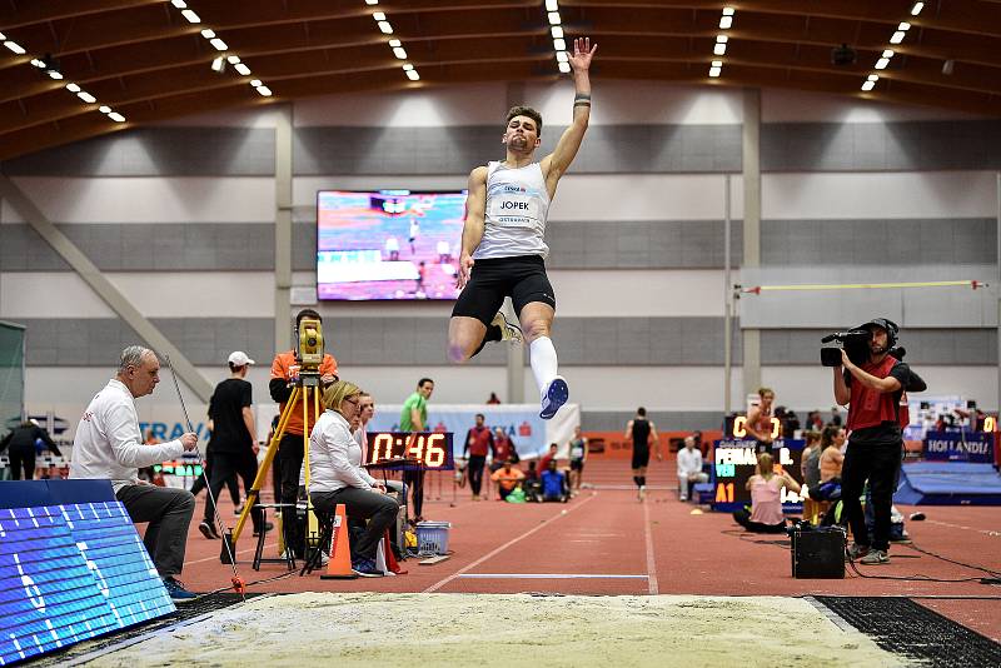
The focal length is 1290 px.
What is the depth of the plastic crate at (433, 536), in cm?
1085.9
